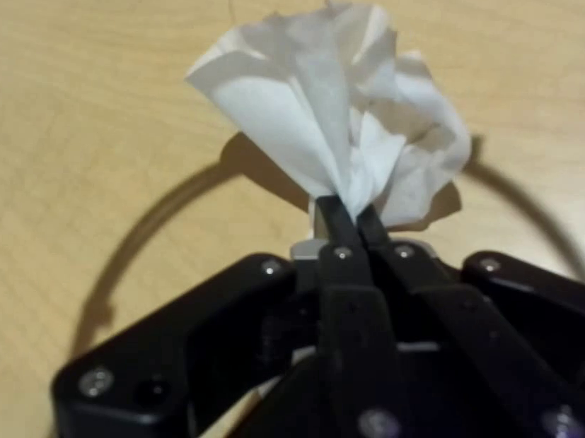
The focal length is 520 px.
the white cloth at (340,108) width across:
51mm
the white cloth at (340,108) major axis length:
76mm
